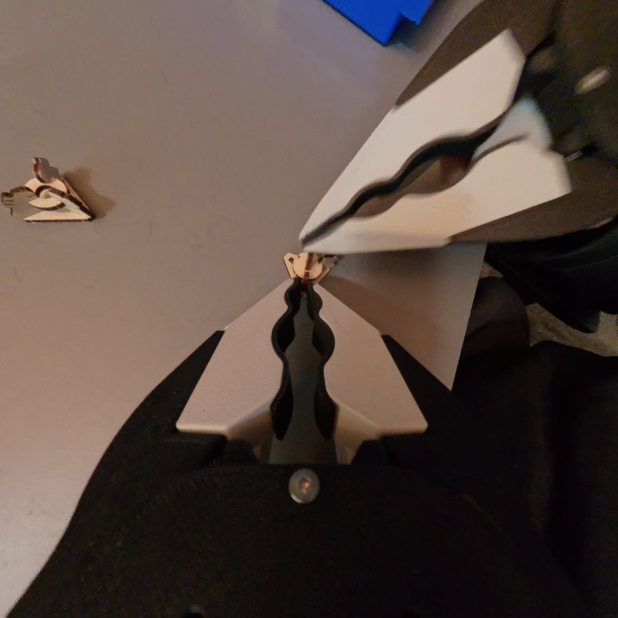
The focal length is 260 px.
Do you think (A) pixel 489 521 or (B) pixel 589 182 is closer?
(A) pixel 489 521

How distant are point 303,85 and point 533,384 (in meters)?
0.28

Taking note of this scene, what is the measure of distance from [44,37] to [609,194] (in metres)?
0.30

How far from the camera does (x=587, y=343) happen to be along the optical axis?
1.010 ft

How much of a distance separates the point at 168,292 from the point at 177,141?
9.9 cm

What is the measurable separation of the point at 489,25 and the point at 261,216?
0.13m

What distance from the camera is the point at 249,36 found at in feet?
0.65

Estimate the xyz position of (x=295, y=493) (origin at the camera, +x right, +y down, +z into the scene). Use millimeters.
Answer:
(-3, 35, 49)

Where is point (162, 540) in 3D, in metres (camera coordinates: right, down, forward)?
(-0.024, 0.039, 0.043)

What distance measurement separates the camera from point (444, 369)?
6.72 inches

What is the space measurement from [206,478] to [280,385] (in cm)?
2.9

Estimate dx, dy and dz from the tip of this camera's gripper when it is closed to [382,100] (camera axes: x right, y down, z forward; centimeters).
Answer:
(6.2, -16.3, 6.8)

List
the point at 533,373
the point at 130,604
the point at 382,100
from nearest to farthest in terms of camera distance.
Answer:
the point at 130,604, the point at 533,373, the point at 382,100

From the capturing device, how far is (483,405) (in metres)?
0.18

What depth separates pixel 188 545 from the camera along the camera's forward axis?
0.04 meters

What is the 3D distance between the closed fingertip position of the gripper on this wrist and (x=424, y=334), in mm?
86

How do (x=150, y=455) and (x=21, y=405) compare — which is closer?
(x=150, y=455)

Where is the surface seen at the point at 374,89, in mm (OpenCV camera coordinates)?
(56, -187, 221)

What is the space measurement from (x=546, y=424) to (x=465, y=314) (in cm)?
8.2

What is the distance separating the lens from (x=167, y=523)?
45mm

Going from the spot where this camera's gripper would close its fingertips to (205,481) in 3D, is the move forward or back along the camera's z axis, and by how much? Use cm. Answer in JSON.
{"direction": "back", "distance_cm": 10.2}

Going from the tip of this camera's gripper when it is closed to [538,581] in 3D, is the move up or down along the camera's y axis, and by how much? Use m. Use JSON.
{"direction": "down", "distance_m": 0.058}

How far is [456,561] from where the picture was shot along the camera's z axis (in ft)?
0.14

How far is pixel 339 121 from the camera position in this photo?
20.2 centimetres

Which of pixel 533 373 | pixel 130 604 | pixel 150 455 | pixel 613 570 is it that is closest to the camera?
pixel 130 604

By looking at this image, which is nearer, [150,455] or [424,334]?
[150,455]

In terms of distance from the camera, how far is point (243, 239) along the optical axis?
0.16 meters
